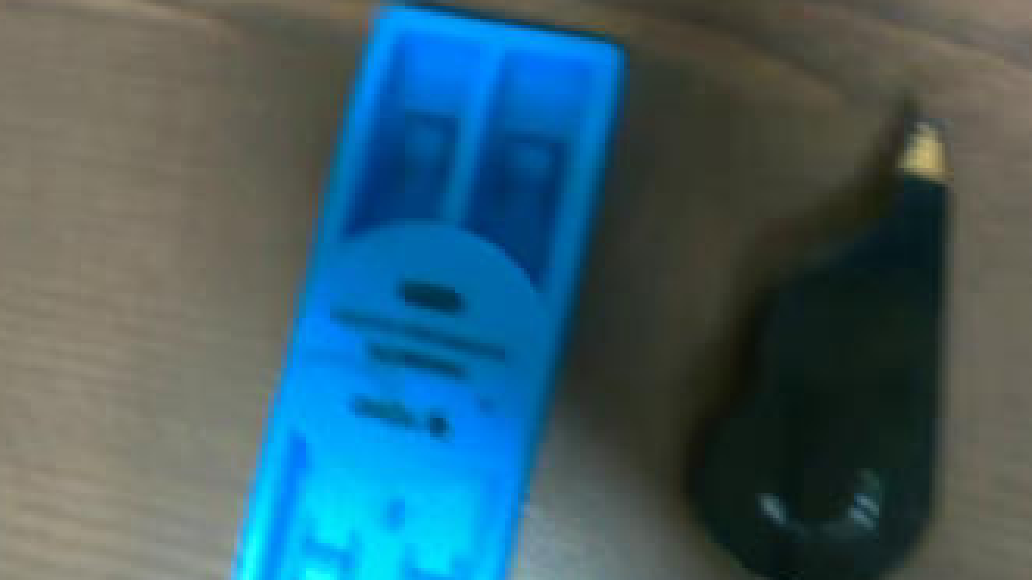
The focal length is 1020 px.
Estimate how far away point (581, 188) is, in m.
0.200
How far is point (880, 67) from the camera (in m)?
0.214
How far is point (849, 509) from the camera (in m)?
0.192
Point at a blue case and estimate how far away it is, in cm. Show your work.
Position in the image: (484, 104)
Opposite edges: (298, 330), (549, 392)
Apparent size = √((549 - 298)² + (392 - 330)²) = 259 px
Real size ≈ 5.1 cm
Distance = focal length × real size / apparent size = 1020 × 5.1 / 259 = 20.1 cm
